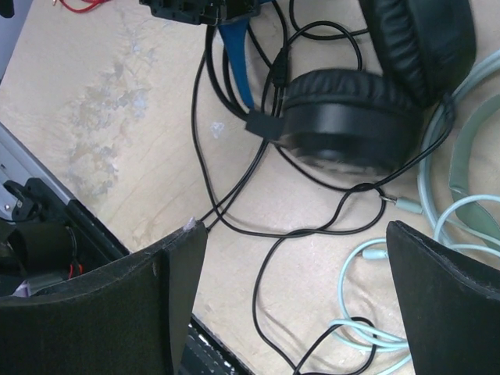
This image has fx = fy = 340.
The gripper needs to line up with the black headphones; what side-to-side move does that take?
Right: 3.1 centimeters
how far forward along the gripper's pointing direction is the black headphones relative to the finger tips
7.4 centimeters
